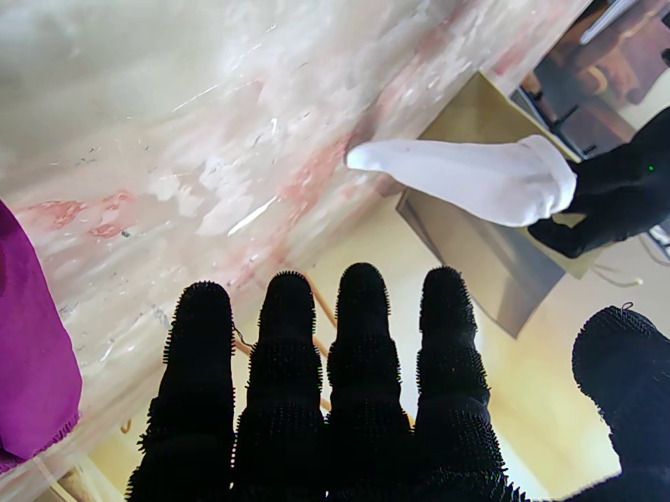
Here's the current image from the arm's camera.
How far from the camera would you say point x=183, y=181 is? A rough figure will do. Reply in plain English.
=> The distance from the camera to point x=183, y=181 comes out to 18 cm.
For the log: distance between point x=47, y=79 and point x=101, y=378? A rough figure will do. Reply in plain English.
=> The Euclidean distance from point x=47, y=79 to point x=101, y=378 measures 28 cm.
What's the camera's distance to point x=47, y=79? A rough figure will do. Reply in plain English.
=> From the viewpoint of this photo, point x=47, y=79 is 10 cm away.
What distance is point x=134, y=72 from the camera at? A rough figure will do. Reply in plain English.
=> The picture puts point x=134, y=72 at a depth of 12 cm.
